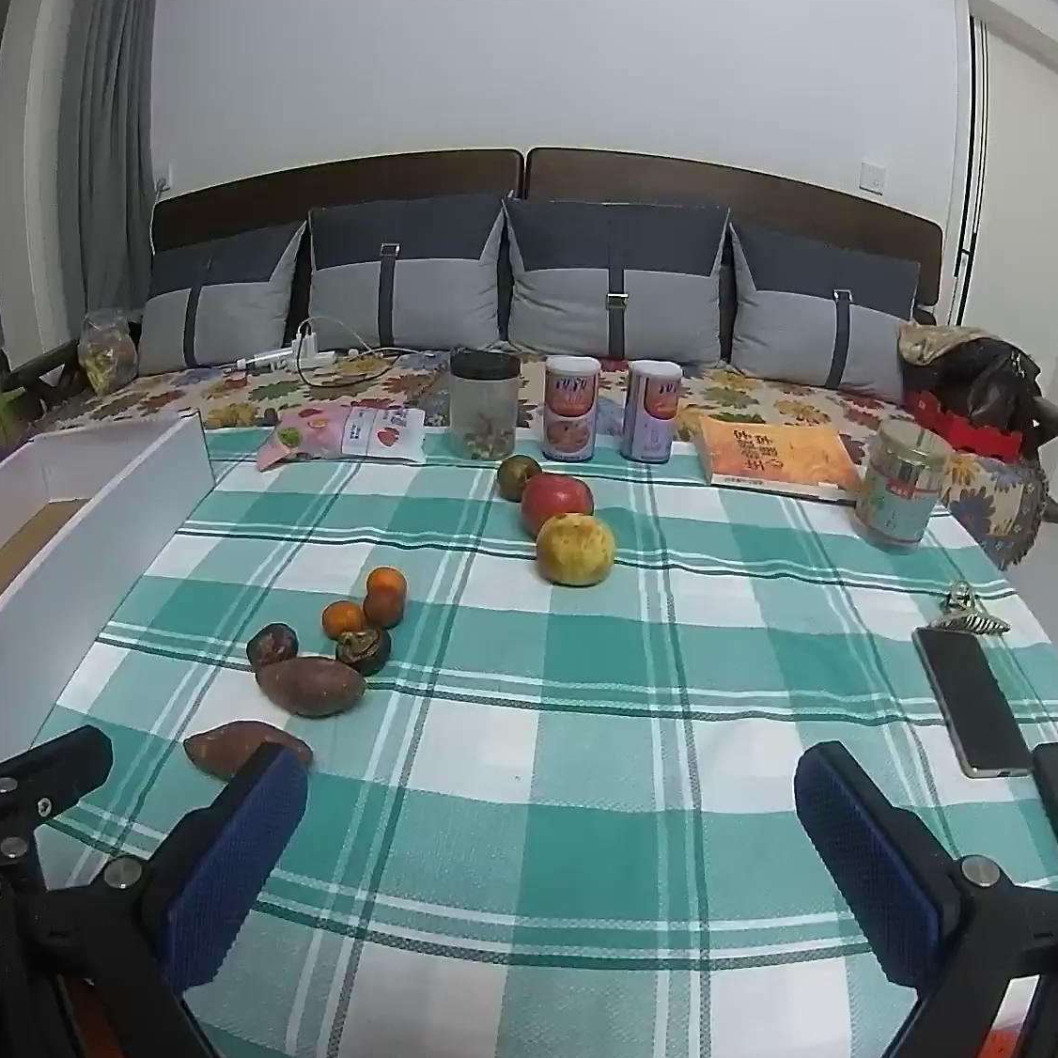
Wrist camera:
For the red apple @ [551, 495] and the book @ [807, 460], whose distance to the camera is larger? Answer: book
I need the width of the yellow-green fruit @ [577, 546]. Report lengths in cm. Digits only. Answer: 6.4
Checking: how far is the green-and-white checked cloth @ [551, 897] from my camera right now in cm? Digits only. Answer: 26.9
